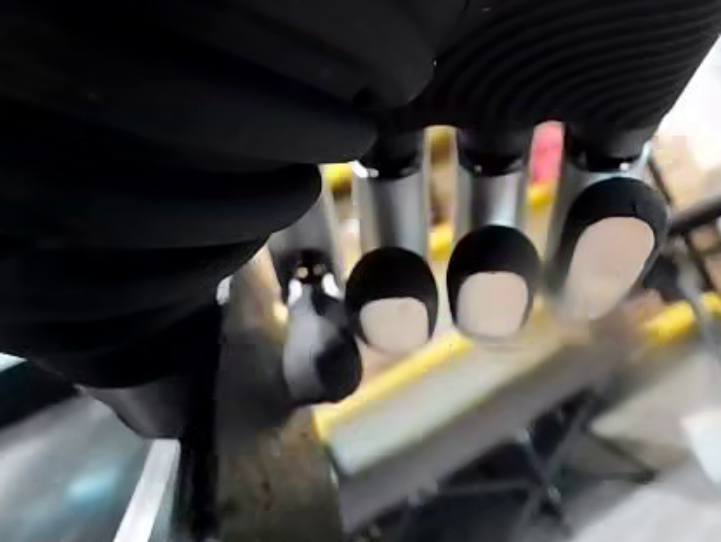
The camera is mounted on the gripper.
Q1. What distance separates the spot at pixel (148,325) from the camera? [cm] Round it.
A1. Roughly 9 cm.

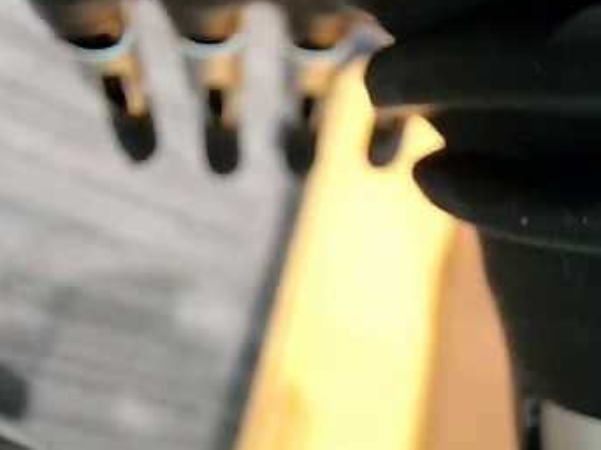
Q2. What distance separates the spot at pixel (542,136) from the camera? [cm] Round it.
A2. Roughly 6 cm.

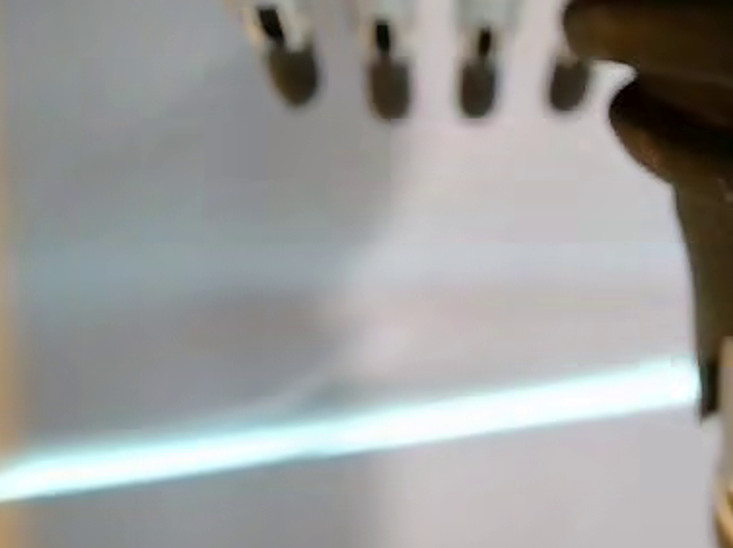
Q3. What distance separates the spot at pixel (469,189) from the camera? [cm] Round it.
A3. Roughly 67 cm.

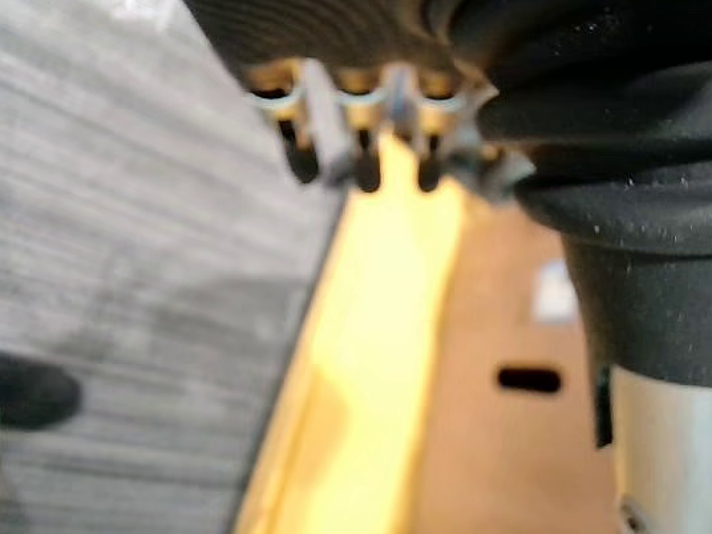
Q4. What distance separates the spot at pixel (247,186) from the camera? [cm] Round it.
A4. Roughly 60 cm.

